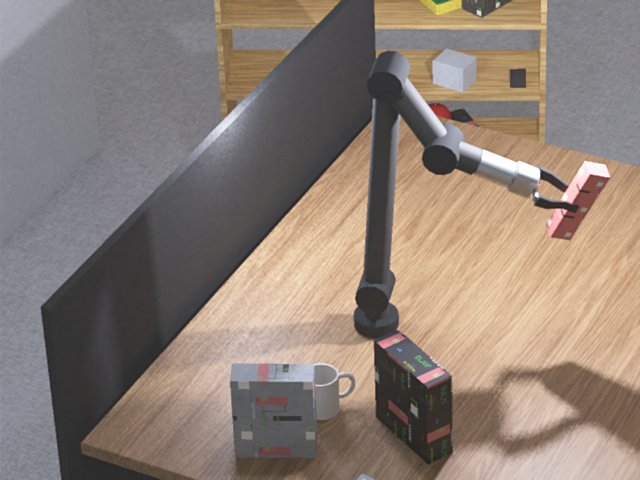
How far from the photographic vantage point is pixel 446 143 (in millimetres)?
5162

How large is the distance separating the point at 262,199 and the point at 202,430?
71.7cm

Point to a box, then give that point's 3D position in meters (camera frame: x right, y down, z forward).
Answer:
(274, 410), at (-0.087, 0.327, 5.145)

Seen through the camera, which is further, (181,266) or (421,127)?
(181,266)

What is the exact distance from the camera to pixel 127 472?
5.562m

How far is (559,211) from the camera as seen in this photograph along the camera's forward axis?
527.1 centimetres

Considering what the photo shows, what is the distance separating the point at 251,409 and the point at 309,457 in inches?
6.32

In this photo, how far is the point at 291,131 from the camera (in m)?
5.873

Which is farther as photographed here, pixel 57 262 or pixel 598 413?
pixel 57 262

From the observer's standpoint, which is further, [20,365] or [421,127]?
[20,365]

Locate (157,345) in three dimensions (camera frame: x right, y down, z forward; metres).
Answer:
(-0.336, 0.218, 5.541)

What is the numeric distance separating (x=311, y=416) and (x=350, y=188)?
36.61 inches

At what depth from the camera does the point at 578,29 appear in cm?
766.0

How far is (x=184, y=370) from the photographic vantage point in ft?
17.872

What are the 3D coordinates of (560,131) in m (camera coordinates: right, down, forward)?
(0.649, -0.293, 7.234)

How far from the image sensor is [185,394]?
538.4 cm

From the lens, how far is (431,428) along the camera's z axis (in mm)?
5135

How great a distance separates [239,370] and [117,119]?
2334 millimetres
